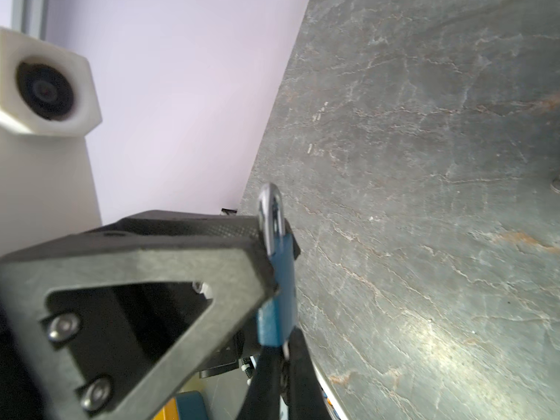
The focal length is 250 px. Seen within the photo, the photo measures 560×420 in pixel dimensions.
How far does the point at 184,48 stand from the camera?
44.7 centimetres

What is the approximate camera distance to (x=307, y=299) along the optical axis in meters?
0.368

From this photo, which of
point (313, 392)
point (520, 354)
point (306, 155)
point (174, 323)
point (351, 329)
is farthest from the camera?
point (306, 155)

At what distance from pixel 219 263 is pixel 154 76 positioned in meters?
0.499

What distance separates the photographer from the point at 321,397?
2.54 inches

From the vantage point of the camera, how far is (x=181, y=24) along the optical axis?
0.430m

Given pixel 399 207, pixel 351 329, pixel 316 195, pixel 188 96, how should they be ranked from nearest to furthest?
pixel 399 207 < pixel 351 329 < pixel 316 195 < pixel 188 96

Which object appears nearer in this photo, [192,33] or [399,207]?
[399,207]

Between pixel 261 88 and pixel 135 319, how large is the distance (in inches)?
20.68

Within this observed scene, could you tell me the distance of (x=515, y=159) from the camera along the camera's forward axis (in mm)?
197

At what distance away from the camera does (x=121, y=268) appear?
0.070m

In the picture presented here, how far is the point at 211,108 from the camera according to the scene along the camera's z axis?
1.686ft

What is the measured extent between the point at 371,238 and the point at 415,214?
0.057 meters

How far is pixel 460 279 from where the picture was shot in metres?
0.220

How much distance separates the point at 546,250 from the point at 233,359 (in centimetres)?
32.9

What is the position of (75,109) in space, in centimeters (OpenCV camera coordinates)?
(-8.6, -3.9, 10.3)

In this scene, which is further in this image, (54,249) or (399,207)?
(399,207)

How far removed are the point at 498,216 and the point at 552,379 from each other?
0.108 meters

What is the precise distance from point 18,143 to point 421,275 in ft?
0.969

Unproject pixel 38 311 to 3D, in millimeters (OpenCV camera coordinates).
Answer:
(-69, 27, 72)

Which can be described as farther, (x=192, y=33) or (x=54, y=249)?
(x=192, y=33)

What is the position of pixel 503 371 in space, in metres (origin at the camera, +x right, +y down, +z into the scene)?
(0.171, 0.115, 0.192)

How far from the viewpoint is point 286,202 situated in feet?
1.439
